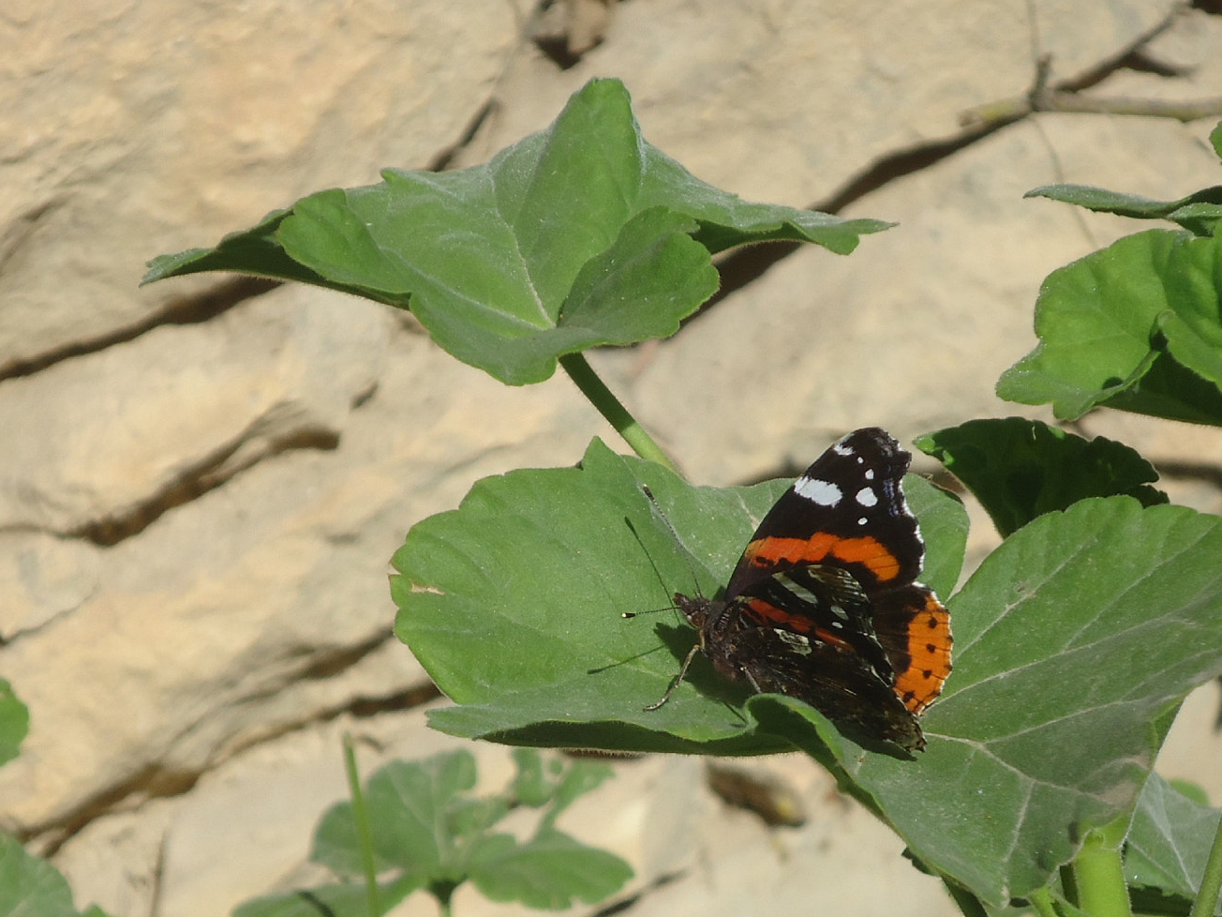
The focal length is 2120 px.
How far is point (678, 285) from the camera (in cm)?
25.5
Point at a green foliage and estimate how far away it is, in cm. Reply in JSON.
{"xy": [995, 721], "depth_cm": 24.0}
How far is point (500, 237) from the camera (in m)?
0.29
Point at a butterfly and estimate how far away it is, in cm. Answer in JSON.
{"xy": [833, 600], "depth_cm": 26.3}
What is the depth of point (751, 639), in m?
0.28
